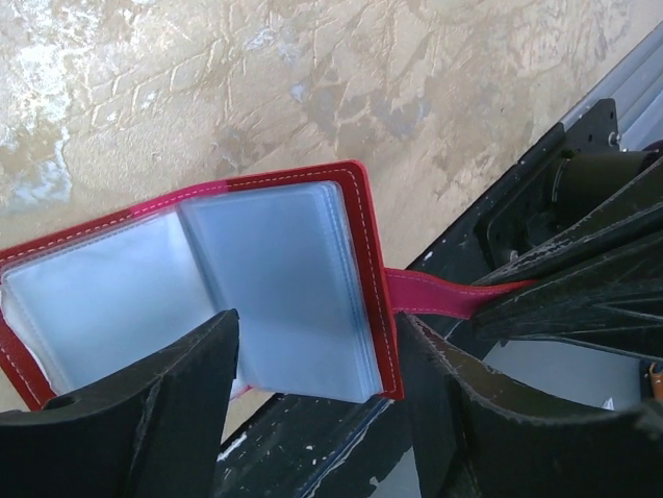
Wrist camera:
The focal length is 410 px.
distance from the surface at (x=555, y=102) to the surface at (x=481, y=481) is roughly 33 centimeters
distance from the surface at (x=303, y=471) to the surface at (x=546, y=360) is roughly 27 centimeters
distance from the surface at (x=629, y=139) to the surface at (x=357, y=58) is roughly 35 centimeters
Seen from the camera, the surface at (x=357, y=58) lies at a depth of 20 centimeters.
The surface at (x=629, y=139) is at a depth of 40 centimeters.
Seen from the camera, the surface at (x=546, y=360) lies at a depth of 38 centimeters.
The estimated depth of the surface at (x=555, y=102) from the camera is 32 centimeters.
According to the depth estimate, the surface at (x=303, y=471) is 23 centimeters from the camera.
